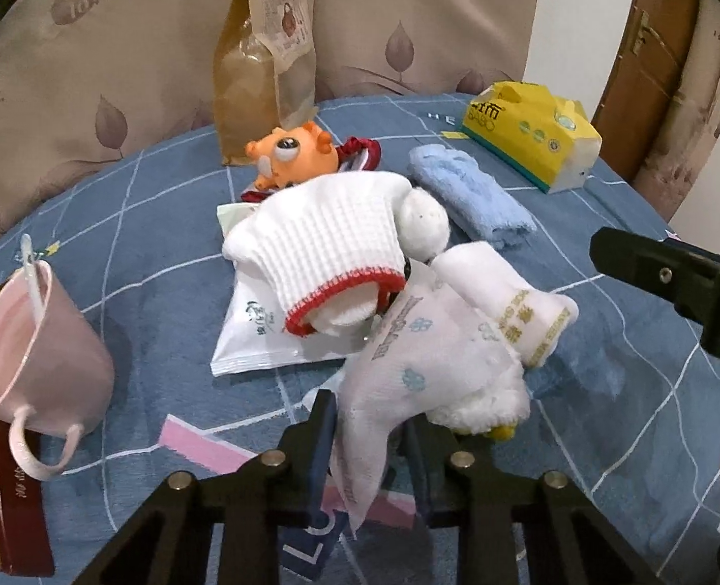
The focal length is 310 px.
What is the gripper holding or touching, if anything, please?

A thin whitish cloth or wipe with a faint print

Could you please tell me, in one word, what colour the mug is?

Pink

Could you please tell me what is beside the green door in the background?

The door is actually brown; a patterned curtain is beside it.

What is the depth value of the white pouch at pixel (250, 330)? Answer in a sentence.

Measured from the camera, the white pouch at pixel (250, 330) is 5.7 inches away.

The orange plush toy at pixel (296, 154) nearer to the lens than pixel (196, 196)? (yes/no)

yes

